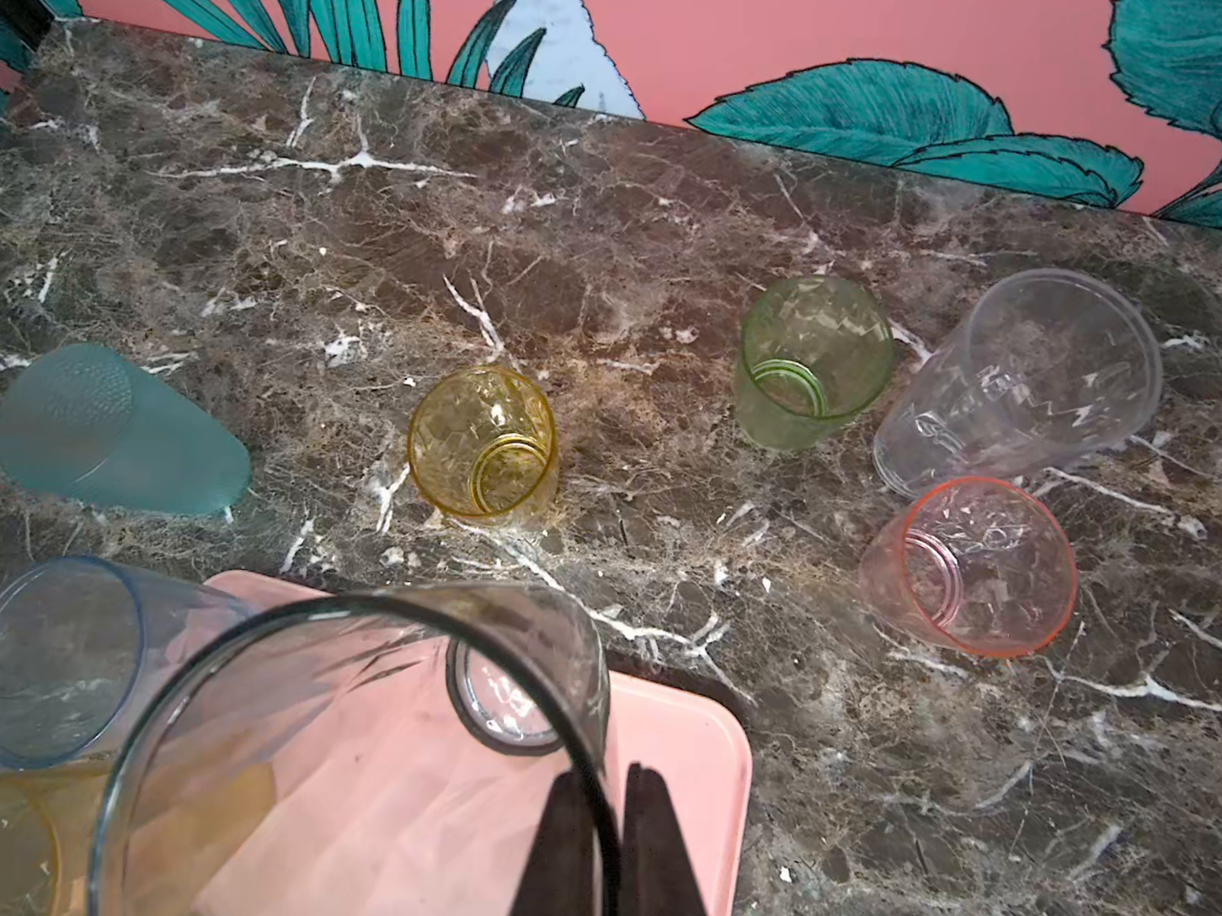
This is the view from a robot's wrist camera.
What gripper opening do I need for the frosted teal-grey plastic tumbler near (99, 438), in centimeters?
7.7
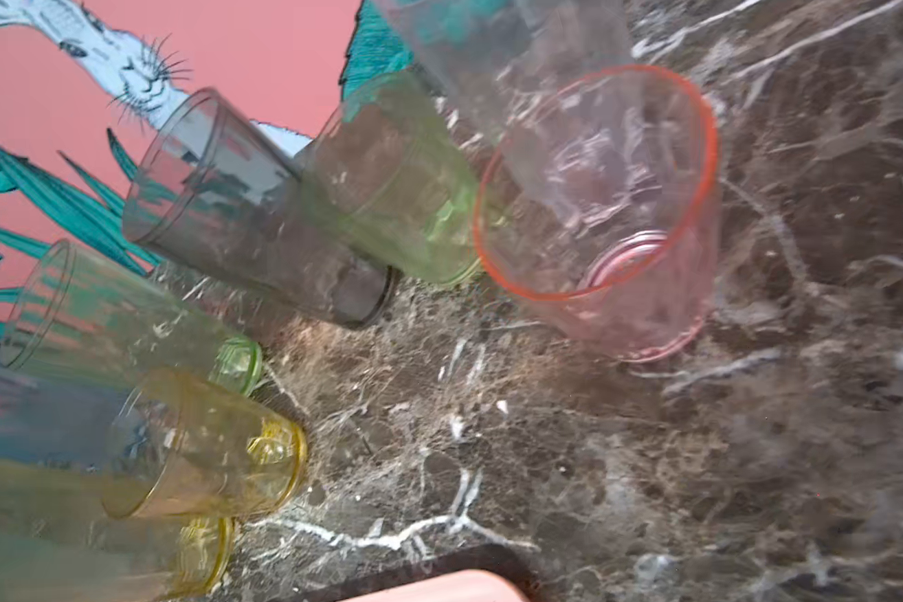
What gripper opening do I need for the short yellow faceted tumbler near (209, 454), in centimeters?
7.4
